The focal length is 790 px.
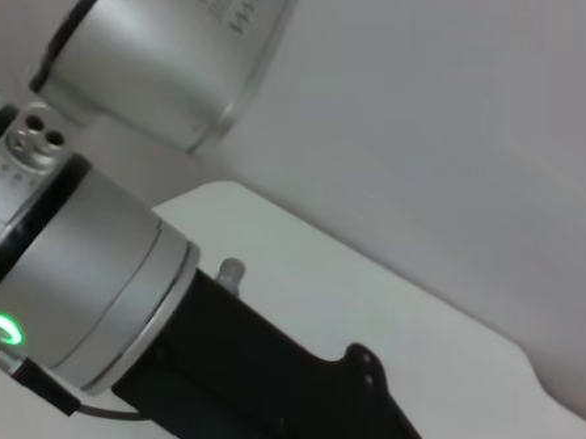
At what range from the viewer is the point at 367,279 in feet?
2.009

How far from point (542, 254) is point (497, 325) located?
81mm

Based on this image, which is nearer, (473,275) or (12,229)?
(12,229)

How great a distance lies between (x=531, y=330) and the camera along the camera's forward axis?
0.506 meters

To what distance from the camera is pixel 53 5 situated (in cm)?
99.0

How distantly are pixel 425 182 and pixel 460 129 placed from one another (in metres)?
0.061

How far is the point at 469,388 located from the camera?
0.497m

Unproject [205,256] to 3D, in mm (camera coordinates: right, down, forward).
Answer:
(-76, 32, 680)

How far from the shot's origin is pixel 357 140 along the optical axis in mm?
577

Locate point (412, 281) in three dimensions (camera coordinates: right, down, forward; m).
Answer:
(0.089, 0.046, 0.597)

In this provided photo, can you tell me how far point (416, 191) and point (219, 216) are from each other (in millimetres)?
245

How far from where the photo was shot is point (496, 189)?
18.82 inches

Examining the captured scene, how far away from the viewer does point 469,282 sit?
538mm

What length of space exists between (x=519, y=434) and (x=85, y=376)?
28.5cm

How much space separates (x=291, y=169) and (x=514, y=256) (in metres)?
0.240

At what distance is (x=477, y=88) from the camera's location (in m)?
0.452

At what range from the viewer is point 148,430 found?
501mm

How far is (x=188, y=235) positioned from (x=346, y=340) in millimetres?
221

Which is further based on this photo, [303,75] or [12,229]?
[303,75]

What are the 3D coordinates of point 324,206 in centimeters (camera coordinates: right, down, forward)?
(2.6, -1.1, 66.0)
